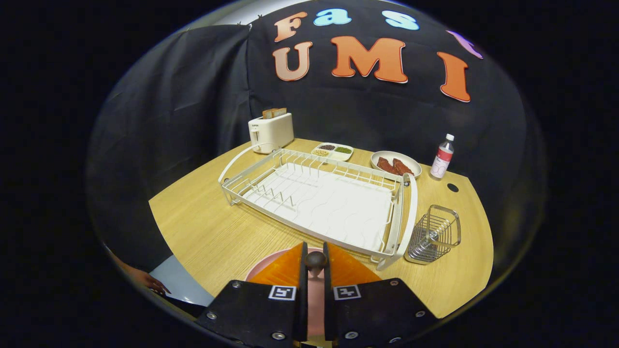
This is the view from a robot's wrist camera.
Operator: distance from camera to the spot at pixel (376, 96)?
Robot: 55.4 cm
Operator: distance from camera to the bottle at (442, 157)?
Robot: 40.1 cm
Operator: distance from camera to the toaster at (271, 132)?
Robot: 55.3 cm
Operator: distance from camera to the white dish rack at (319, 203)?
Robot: 36.6 cm
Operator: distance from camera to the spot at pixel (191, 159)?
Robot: 78.4 cm
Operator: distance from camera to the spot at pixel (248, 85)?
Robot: 80.0 cm
